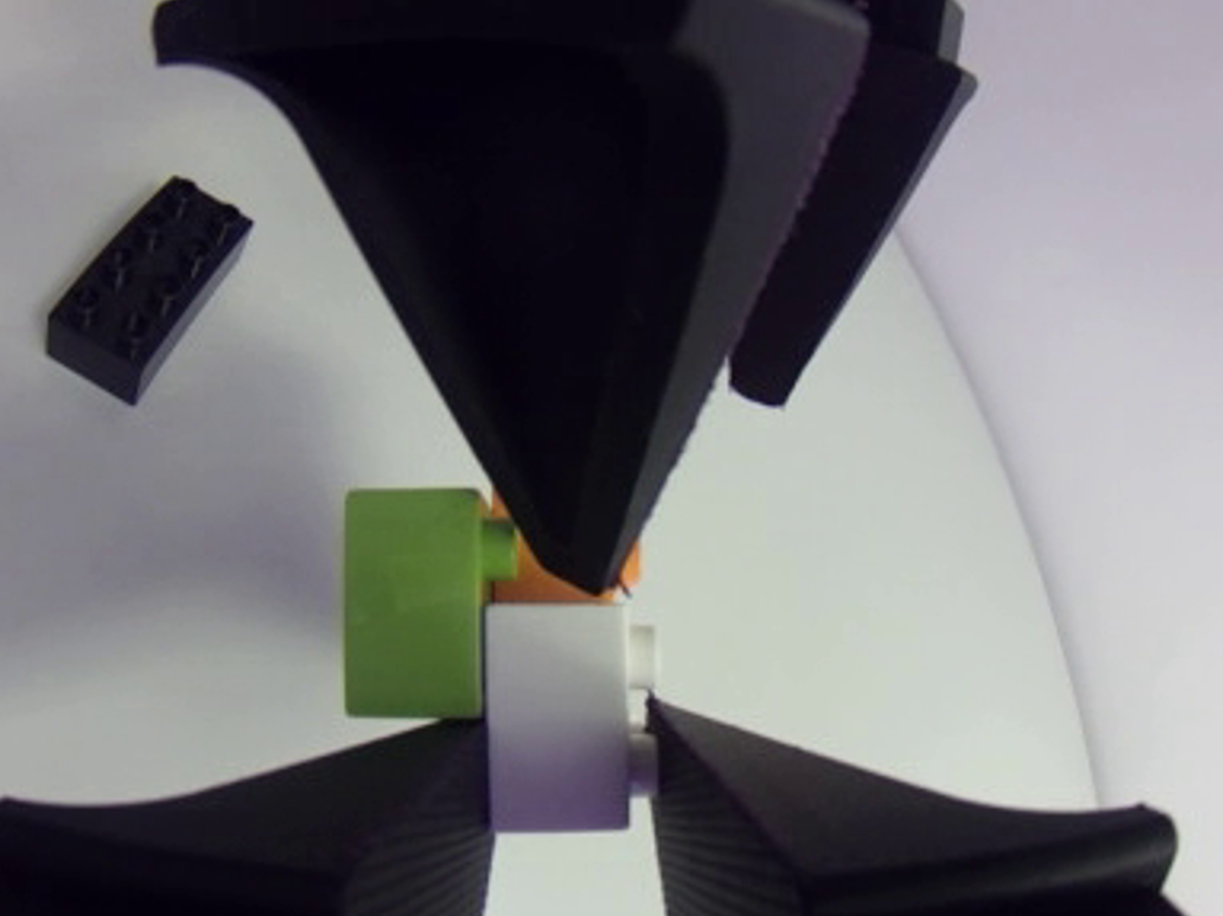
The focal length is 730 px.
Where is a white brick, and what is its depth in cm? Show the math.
Pixel: (557, 726)
Endpoints: (568, 604), (568, 831)
Span in the image = 831 − 604 = 227 px
Actual span ≈ 3.6 cm
Distance = focal length × actual span / span in the image = 730 × 3.6 / 227 = 11.6 cm
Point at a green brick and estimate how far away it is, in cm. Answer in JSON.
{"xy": [407, 595], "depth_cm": 11.2}
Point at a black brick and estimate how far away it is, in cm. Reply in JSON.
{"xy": [151, 288], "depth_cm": 15.6}
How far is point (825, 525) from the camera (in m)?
0.355
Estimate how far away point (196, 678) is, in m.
0.156
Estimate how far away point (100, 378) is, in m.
0.156
